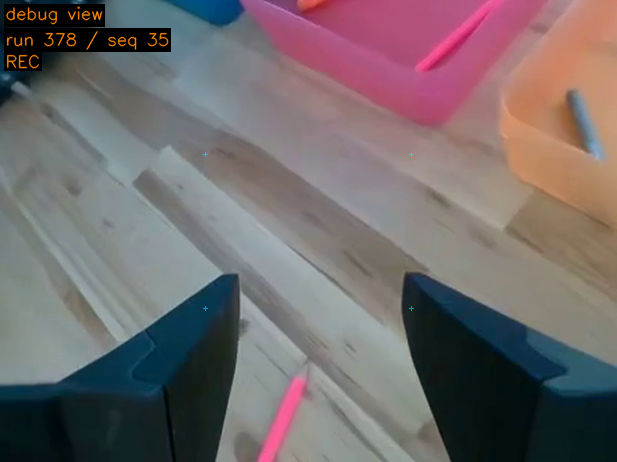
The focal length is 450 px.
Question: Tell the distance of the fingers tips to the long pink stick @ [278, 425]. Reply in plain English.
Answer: Straight-line range from the fingertips to the long pink stick @ [278, 425]: 18.5 cm.

